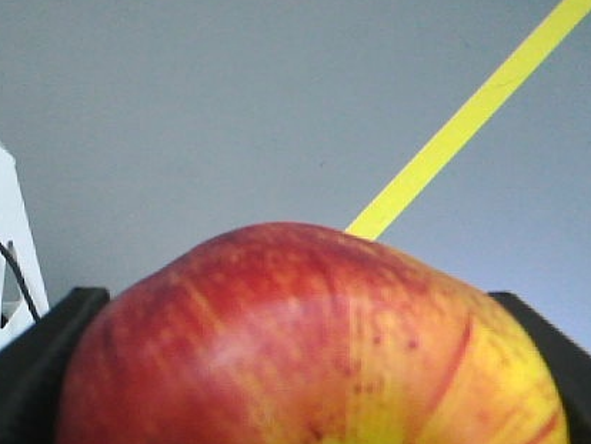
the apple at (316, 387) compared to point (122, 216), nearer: apple at (316, 387)
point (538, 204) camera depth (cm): 116
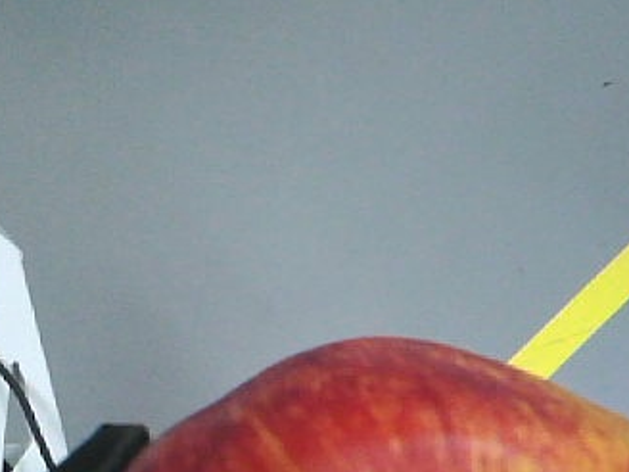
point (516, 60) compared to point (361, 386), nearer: point (361, 386)
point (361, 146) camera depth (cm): 150
